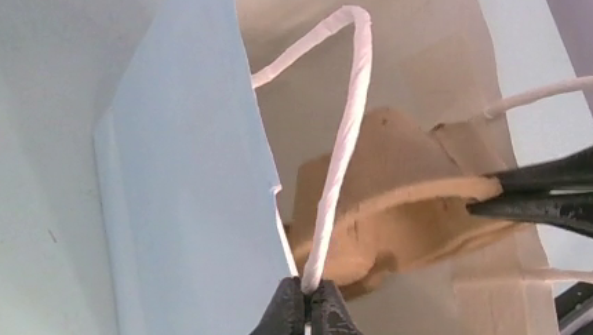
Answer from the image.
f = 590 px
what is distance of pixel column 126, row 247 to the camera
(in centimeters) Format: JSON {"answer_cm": 37.8}
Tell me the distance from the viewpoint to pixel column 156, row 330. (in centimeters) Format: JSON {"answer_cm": 32.9}
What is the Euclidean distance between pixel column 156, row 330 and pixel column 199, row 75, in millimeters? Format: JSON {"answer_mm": 161}
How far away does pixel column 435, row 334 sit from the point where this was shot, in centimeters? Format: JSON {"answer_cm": 28.4}
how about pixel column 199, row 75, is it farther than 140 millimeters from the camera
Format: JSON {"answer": true}
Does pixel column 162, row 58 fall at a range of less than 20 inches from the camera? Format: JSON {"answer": true}
